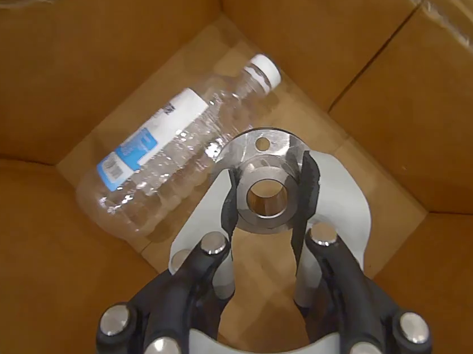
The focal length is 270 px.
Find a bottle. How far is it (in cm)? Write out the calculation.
Pixel: (144, 179)
Opposite edges: (97, 223), (268, 58)
Span in the image = sqrt((268 - 97)^2 + (223 - 58)^2) = 238 px
Actual span ≈ 18.8 cm
Depth = focal length * actual span / span in the image = 270 * 18.8 / 238 = 21.3 cm
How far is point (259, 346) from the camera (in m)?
0.241
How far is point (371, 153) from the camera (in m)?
0.258
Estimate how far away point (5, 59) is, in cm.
14.3
